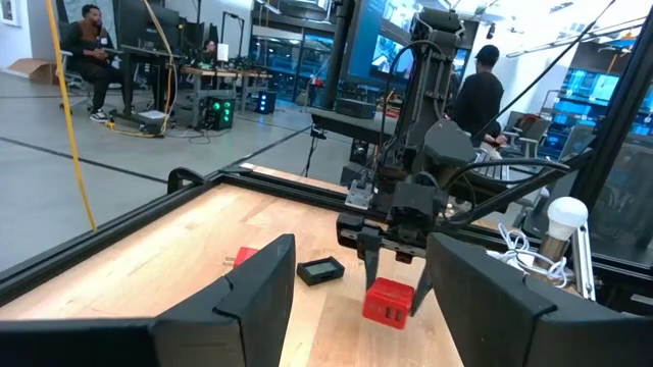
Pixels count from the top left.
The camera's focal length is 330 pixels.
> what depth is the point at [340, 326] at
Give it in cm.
38.3 cm.
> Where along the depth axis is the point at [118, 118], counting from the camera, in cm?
404.6 cm.
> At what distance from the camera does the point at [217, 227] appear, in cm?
54.7 cm.
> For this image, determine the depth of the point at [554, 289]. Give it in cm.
6.8 cm.
